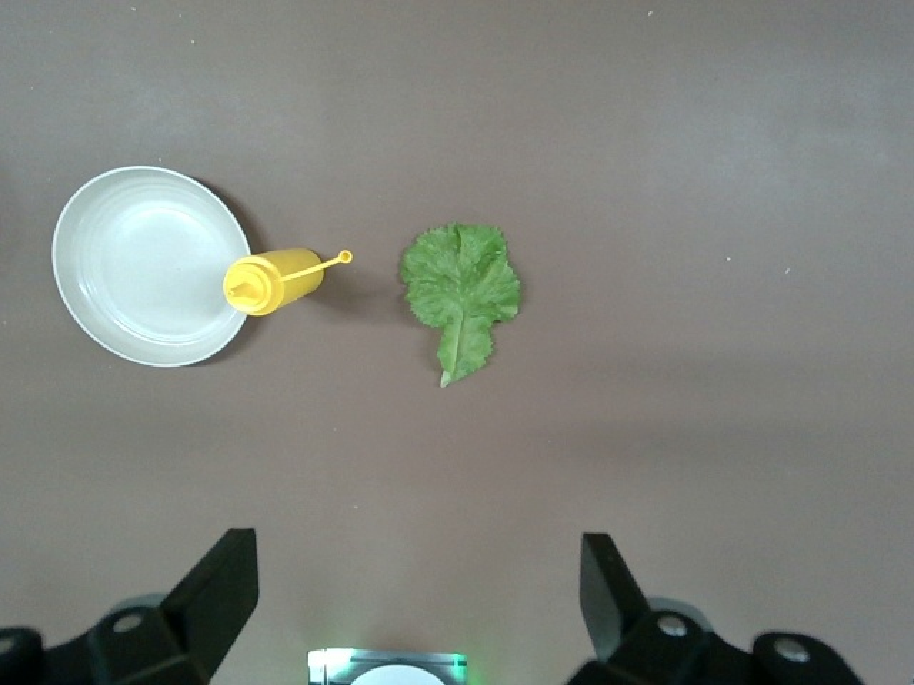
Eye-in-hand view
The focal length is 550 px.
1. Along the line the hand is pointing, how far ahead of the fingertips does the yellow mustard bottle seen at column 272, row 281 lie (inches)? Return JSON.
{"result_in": 10.7}
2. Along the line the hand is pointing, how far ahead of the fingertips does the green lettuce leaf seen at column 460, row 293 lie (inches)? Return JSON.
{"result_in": 16.0}
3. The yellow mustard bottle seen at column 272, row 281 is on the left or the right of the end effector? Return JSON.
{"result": "left"}
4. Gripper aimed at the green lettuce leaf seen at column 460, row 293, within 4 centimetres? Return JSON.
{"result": false}
